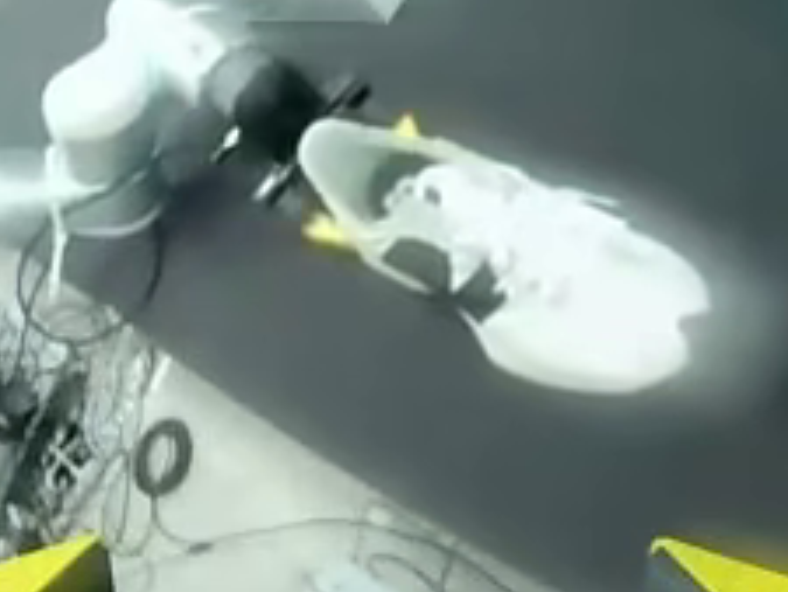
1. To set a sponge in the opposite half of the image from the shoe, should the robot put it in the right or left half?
Left.
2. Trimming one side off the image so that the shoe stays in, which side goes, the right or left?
Left.
